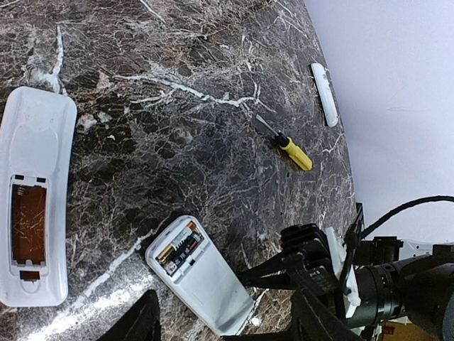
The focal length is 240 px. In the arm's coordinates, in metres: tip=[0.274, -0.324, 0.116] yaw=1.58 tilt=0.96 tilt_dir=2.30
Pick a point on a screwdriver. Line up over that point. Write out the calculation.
Screwdriver: at (294, 150)
Spot straight below the gripper: (226, 300)
Error right in the picture ≈ 0.229 m
Error up in the picture ≈ 0.116 m
Picture right, in the arm's axes = (cos(yaw), sin(yaw)) = (cos(1.58), sin(1.58)) = (-0.009, 1.000)
Picture up, in the arm's axes = (-sin(yaw), cos(yaw)) = (-1.000, -0.009)
Move = error right × picture right + error up × picture up = 0.229 × (-0.009, 1.000) + 0.116 × (-1.000, -0.009) = (-0.118, 0.228) m
Goal = tip + move = (0.274, -0.324) + (-0.118, 0.228) = (0.156, -0.096) m
Length of the move = √((-0.118)² + 0.228²) = 0.257 m
Lined up before moving (within 0.02 m)? 0.257 ≥ 0.02, so no
